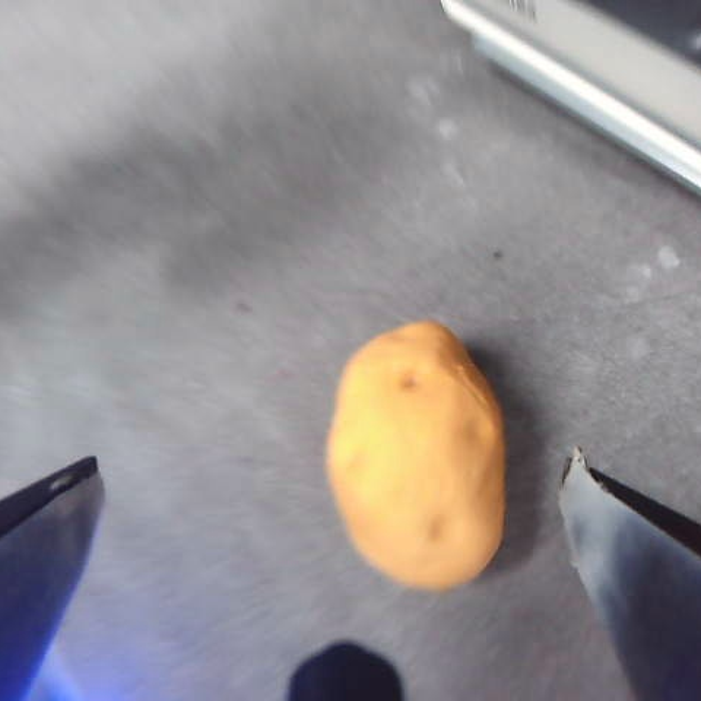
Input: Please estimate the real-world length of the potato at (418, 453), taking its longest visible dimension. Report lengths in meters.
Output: 0.09
